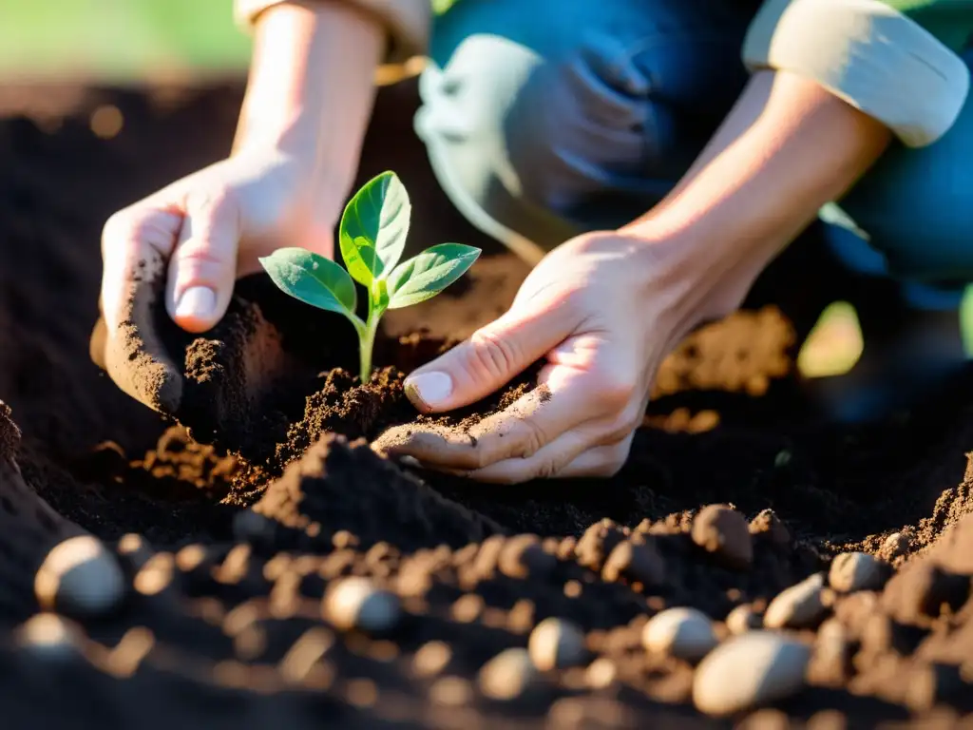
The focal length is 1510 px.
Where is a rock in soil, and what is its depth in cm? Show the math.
Pixel: (749, 673)
Opposite edges: (693, 694), (810, 650)
Size in the image = sqrt((810 - 693)**2 + (694 - 650)**2) = 125 px
Actual size ~ 4.5 cm
Depth = focal length * actual size / size in the image = 1510 * 4.5 / 125 = 54.4 cm
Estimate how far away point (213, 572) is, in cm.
59.7
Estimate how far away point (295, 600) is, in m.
0.580
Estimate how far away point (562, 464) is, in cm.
78.2
